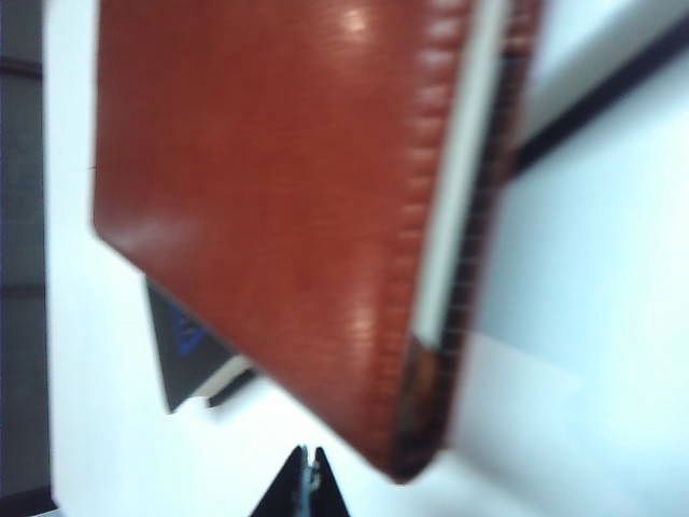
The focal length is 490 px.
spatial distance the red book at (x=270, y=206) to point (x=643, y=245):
2.9 in.
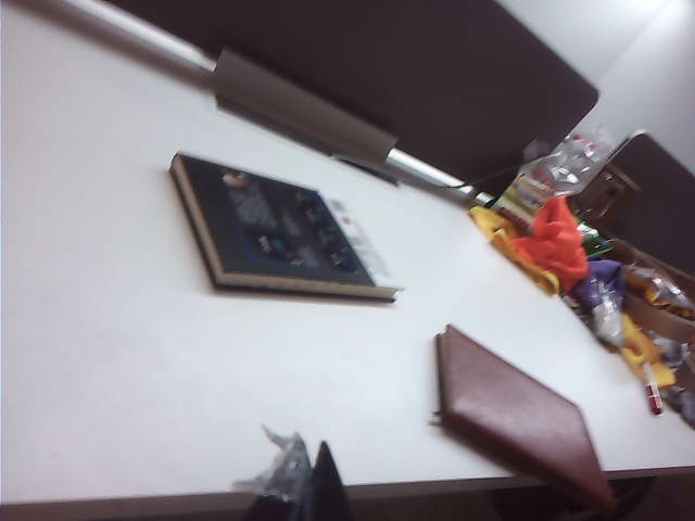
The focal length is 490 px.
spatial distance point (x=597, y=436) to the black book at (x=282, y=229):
19.8 in.
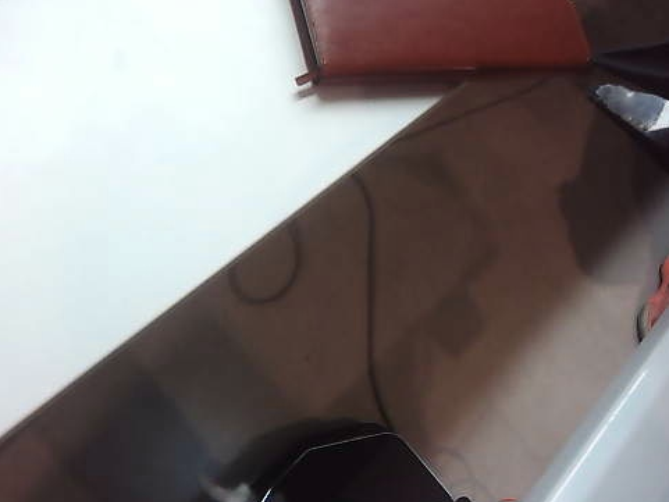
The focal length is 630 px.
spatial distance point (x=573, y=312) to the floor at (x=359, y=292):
19.4 in.
